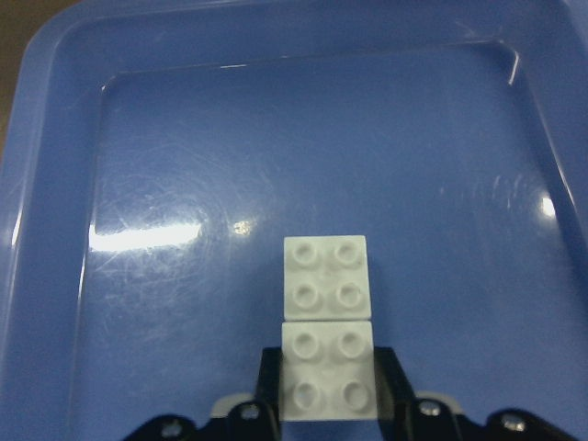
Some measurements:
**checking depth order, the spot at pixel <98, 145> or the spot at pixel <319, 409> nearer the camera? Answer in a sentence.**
From the camera's viewpoint, the closer of the spot at pixel <98, 145> and the spot at pixel <319, 409> is the spot at pixel <319, 409>.

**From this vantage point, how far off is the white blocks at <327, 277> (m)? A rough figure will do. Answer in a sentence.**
As far as I can tell, the white blocks at <327, 277> are 0.16 m from the camera.

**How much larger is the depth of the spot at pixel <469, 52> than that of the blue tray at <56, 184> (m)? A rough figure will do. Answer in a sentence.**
From the viewpoint, the spot at pixel <469, 52> is farther than the blue tray at <56, 184> by approximately 0.04 m.

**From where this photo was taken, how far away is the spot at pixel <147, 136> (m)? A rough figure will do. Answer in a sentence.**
Relative to the camera, the spot at pixel <147, 136> sits at a depth of 0.21 m.

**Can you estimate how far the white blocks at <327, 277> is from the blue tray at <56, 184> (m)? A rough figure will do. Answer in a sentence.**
The direct distance between the blue tray at <56, 184> and the white blocks at <327, 277> works out to 0.12 m.

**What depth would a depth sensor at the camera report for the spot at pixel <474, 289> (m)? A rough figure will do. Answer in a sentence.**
The depth of the spot at pixel <474, 289> is 0.18 m.

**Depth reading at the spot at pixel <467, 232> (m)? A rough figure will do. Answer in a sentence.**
In camera coordinates, the spot at pixel <467, 232> has a depth of 0.19 m.

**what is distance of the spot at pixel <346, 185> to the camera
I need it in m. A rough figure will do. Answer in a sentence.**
The spot at pixel <346, 185> is at a depth of 0.20 m.

